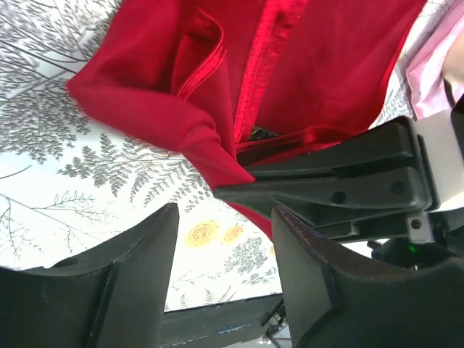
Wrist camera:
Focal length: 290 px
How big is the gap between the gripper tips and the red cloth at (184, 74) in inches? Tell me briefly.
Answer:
Something like 2.9 inches.
